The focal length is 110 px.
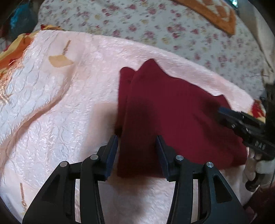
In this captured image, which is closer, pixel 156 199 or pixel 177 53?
pixel 156 199

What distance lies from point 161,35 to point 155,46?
0.05 meters

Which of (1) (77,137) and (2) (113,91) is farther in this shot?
(2) (113,91)

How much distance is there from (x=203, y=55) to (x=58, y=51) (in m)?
0.49

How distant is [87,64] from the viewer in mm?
242

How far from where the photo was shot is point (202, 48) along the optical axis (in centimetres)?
29.7

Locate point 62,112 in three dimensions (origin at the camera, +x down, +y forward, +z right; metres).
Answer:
(-0.001, 0.165, -0.139)

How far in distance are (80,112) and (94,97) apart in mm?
45

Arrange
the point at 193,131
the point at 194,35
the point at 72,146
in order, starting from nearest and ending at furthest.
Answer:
the point at 72,146 → the point at 193,131 → the point at 194,35

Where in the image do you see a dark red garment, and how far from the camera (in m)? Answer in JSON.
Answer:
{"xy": [171, 120], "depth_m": 0.163}

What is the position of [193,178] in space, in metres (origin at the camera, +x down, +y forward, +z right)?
(0.051, 0.062, 0.045)

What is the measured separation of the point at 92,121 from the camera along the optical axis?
16.5 centimetres

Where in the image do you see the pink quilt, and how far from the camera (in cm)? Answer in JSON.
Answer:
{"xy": [60, 112], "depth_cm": 16.4}

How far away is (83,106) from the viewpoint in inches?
7.27

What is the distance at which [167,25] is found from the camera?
268 mm

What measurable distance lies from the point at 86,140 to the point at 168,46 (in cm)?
35.8

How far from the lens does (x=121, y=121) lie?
0.17 m

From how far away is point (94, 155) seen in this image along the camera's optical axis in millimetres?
77

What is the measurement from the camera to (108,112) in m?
0.18
